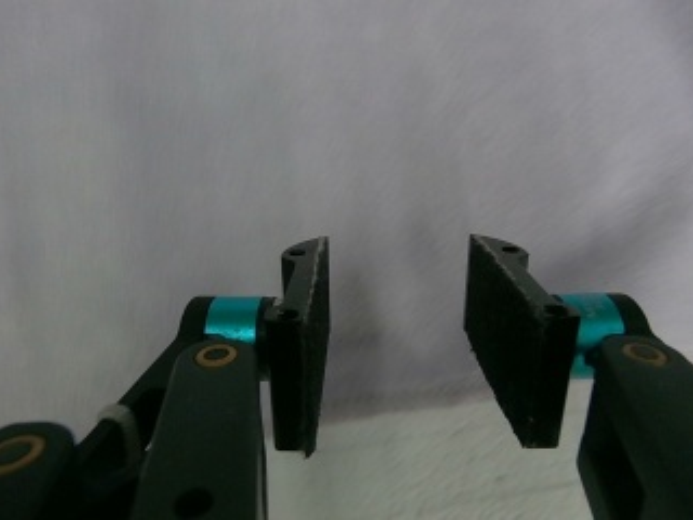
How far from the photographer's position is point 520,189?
0.428 ft

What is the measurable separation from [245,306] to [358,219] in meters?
0.052

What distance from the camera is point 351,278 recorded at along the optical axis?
0.127 meters

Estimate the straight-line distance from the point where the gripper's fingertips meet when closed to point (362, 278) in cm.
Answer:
1.6

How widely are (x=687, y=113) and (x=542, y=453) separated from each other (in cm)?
10.5

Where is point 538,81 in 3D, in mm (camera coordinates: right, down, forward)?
(54, -50, 131)

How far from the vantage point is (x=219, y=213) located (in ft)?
0.411

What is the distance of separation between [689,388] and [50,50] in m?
0.156

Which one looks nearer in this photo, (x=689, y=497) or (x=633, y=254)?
(x=689, y=497)

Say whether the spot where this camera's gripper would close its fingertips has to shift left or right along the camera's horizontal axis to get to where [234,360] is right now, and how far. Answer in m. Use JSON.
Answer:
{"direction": "left", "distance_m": 0.026}

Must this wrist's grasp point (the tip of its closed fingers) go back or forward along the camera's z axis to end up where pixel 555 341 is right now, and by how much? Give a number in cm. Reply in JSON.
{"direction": "back", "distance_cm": 4.1}

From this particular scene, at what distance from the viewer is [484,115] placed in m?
0.130

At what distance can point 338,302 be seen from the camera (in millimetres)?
127

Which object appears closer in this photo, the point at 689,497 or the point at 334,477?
the point at 689,497

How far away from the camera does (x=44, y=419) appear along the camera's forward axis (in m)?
0.122

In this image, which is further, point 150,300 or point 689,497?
point 150,300

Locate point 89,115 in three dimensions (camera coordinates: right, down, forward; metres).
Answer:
(-0.068, -0.038, 0.124)

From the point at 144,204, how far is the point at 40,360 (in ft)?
0.160

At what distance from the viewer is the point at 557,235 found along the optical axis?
0.131m

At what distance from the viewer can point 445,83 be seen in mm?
129

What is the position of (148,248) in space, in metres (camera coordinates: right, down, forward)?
(-0.052, -0.003, 0.124)

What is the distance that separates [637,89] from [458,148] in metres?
0.055

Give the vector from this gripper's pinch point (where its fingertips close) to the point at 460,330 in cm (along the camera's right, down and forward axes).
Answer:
(2.1, 1.3, 1.7)

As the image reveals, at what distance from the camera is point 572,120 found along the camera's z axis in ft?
0.431

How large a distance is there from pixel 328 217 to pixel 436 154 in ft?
0.113
